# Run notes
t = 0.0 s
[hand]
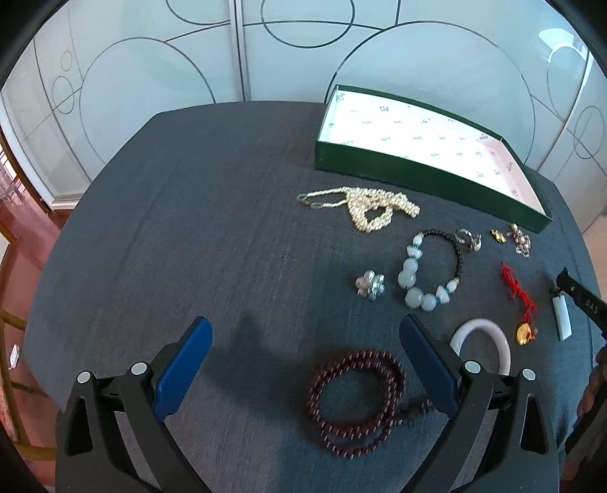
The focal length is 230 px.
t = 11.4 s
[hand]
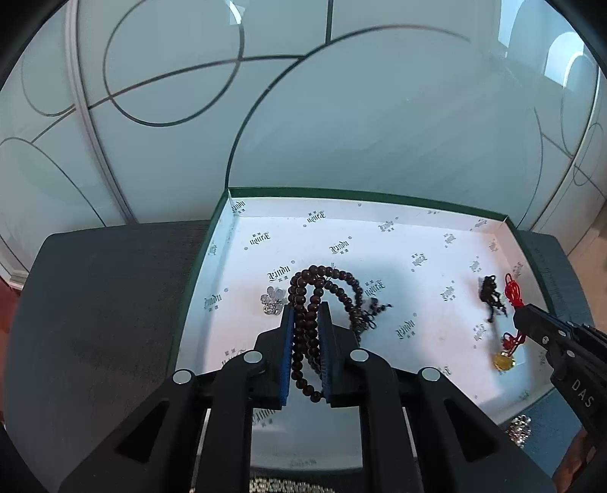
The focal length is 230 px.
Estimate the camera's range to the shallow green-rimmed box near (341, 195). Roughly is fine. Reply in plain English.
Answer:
The depth of the shallow green-rimmed box near (341, 195) is 21cm.
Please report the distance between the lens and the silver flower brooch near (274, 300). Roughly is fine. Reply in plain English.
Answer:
The distance between the lens and the silver flower brooch near (274, 300) is 17cm.
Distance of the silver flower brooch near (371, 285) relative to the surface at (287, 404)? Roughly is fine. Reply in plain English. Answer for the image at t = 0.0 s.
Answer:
The surface at (287, 404) and the silver flower brooch near (371, 285) are 10cm apart.
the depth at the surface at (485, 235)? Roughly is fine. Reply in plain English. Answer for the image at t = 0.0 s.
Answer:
The surface at (485, 235) lies at roughly 20cm from the camera.
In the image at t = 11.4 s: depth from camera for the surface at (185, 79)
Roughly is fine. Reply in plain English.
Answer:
The distance from the camera to the surface at (185, 79) is 14cm.
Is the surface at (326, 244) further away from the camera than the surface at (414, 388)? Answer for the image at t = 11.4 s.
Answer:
yes
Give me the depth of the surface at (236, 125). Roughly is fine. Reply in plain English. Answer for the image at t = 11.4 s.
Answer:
From where the picture was taken, the surface at (236, 125) is about 19cm away.
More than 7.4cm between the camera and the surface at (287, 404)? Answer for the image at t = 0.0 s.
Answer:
yes
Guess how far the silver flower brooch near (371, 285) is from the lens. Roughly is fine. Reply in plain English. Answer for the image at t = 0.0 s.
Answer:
The distance between the lens and the silver flower brooch near (371, 285) is 16cm.
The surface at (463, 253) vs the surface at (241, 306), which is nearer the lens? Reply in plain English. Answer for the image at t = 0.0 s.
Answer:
Weighing the surface at (463, 253) against the surface at (241, 306) for camera distance, the nearer is the surface at (241, 306).
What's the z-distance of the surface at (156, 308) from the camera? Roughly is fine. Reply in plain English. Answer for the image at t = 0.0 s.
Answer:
The depth of the surface at (156, 308) is 15cm.
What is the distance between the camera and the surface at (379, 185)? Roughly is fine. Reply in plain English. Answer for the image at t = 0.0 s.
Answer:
By my estimate, the surface at (379, 185) is 22cm from the camera.
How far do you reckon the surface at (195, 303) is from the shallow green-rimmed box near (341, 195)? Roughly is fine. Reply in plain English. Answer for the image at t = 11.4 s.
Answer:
The distance from the surface at (195, 303) to the shallow green-rimmed box near (341, 195) is 15cm.
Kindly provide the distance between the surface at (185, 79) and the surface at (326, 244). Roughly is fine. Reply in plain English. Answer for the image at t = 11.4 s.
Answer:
From the surface at (185, 79) to the surface at (326, 244) it is 20cm.
